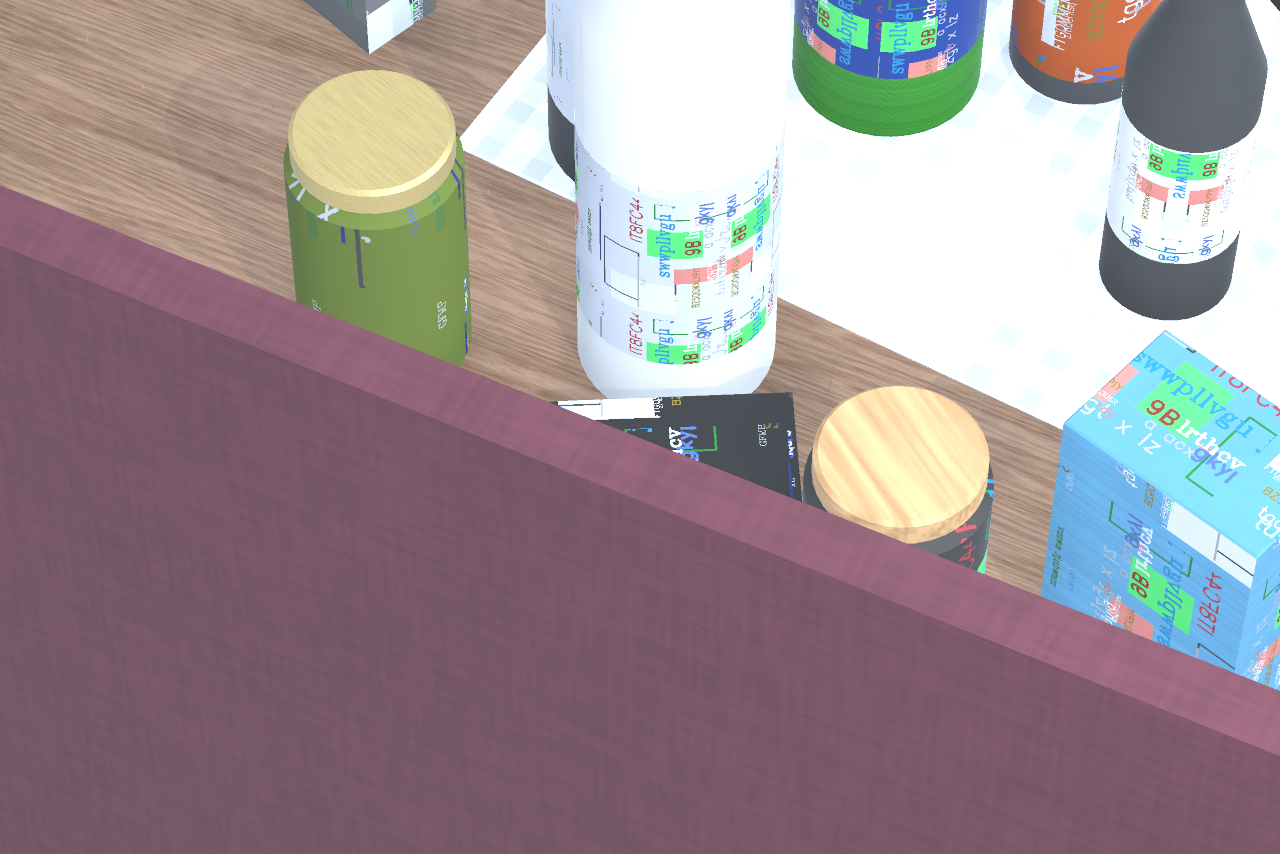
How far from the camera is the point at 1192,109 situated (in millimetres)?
1860

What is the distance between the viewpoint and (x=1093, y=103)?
6.719 feet

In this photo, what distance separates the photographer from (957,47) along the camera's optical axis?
2003 mm

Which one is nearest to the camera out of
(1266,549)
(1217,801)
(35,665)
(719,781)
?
(1217,801)

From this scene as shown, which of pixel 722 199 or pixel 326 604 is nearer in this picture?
pixel 326 604

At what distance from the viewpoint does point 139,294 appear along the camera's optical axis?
51.34 inches

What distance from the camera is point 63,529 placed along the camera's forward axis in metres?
1.43

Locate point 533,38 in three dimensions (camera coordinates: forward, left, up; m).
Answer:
(2.073, 0.050, 0.182)

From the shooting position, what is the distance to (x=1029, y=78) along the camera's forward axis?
2.05 meters

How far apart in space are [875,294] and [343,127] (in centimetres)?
27.2

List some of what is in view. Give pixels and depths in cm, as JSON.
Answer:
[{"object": "box", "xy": [1173, 511], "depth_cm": 172.7}]

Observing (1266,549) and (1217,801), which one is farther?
(1266,549)

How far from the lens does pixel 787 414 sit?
72.94 inches

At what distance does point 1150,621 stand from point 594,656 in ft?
1.66

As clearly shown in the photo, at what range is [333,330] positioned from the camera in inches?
51.03

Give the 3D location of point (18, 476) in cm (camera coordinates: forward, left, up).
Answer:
(141.5, 19.9, -1.6)

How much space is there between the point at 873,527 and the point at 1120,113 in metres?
0.27

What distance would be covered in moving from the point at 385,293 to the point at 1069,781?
26.47 inches
